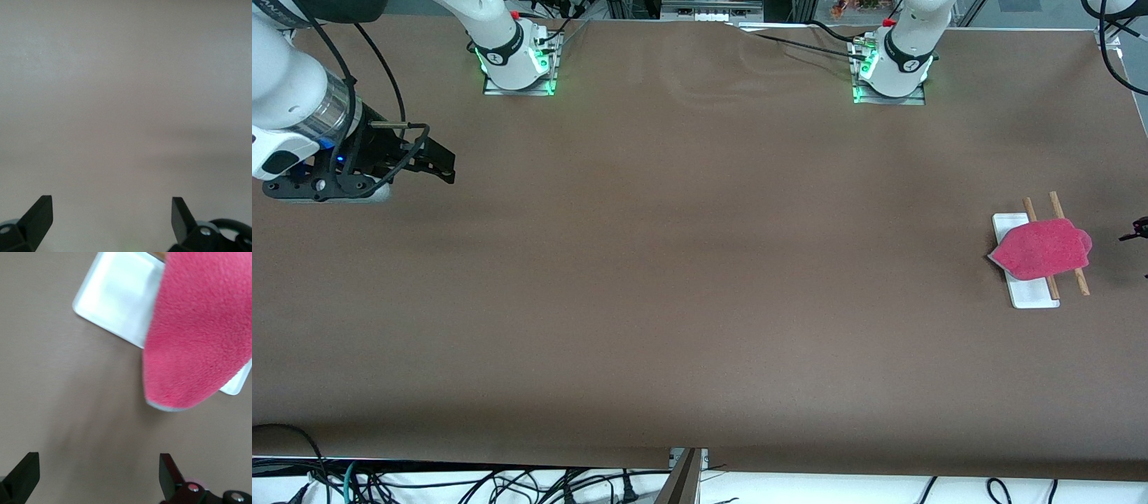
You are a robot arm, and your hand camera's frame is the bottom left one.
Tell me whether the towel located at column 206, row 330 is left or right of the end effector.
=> Right.
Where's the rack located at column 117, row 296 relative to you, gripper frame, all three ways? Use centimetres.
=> Right by 1.6 cm, up by 15.7 cm, forward by 9.9 cm.
